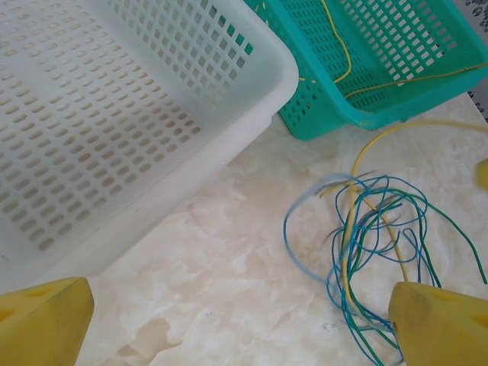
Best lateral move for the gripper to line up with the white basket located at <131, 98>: left.
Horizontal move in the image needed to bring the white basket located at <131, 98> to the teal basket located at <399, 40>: right.
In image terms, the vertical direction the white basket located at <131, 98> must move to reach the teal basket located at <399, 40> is up.
